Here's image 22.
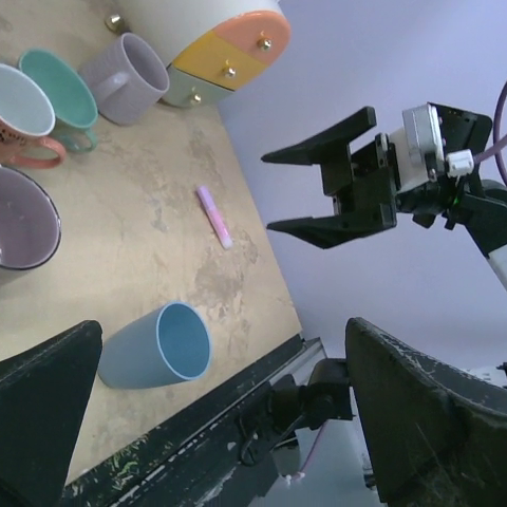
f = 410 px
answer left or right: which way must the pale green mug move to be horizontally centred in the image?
right
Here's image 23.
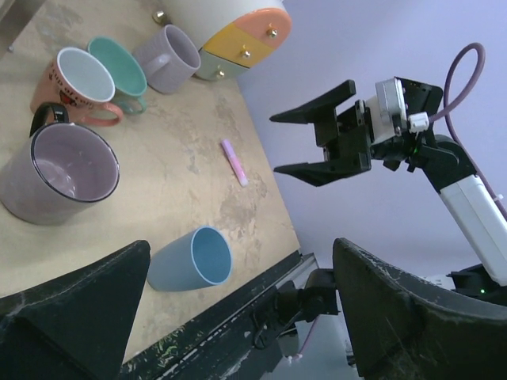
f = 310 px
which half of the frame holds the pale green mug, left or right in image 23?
left
